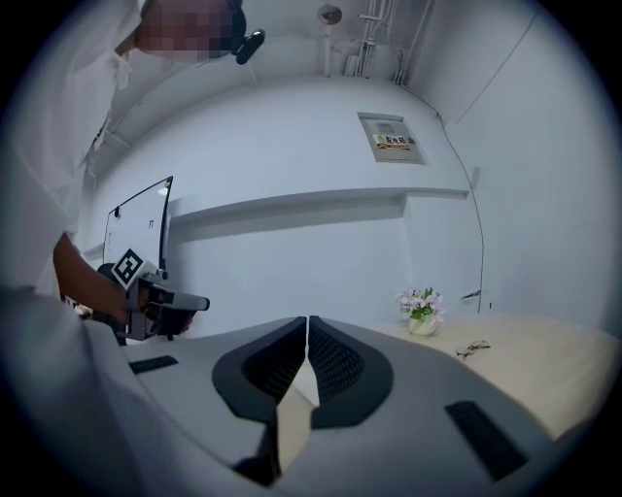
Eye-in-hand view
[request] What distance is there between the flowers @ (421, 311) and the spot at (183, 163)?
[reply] They're about 186.2 centimetres apart.
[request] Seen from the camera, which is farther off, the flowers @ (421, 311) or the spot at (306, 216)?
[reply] Probably the spot at (306, 216).
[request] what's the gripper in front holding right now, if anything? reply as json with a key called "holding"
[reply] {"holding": null}
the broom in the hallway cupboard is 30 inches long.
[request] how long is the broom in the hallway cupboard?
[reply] 30 inches long
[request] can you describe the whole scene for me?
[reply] it's a fisheye view of a plain room with white walls and pipes up near the ceiling, with the jaws of a gripper at the bottom. a person in white with a blurred face is on the left, holding a dark device with a black and white square marker on it. on the right there's a light wooden table with a pot of pink and white flowers on it.
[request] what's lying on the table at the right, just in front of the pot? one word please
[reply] glasses
